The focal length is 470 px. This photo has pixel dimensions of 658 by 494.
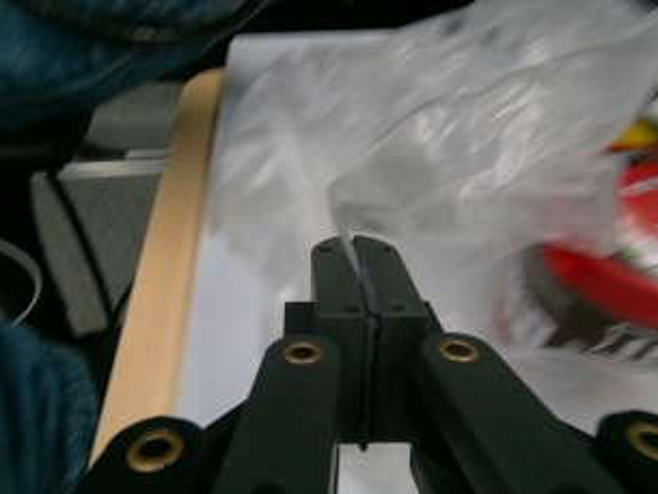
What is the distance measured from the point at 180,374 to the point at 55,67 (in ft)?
0.535

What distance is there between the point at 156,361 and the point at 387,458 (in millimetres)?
106

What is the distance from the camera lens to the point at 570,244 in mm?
146

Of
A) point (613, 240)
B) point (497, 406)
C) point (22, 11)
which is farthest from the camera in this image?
point (22, 11)

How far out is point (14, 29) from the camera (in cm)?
21.0

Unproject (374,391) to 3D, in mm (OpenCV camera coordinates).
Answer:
(8, 25, 82)

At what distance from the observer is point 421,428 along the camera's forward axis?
0.243 feet

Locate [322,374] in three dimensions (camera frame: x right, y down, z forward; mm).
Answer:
(-1, 18, 66)

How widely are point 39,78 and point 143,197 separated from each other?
3.292 feet

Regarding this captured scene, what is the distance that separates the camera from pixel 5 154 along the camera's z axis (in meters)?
0.255

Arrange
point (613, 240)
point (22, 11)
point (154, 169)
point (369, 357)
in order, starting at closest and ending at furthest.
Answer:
point (369, 357) → point (613, 240) → point (22, 11) → point (154, 169)

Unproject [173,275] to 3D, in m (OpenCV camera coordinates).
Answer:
(-0.079, 0.014, 0.236)

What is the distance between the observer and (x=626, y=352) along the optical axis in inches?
6.17

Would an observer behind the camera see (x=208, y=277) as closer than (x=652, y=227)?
No

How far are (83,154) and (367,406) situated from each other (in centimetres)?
140.7

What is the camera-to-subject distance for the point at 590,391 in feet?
0.613

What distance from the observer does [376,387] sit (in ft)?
0.267

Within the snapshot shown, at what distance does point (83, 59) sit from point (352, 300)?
218 mm

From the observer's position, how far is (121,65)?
237mm

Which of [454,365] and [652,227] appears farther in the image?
[652,227]

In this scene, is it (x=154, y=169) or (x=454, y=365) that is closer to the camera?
(x=454, y=365)

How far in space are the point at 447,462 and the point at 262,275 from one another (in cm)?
16.6

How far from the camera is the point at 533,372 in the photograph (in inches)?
7.46
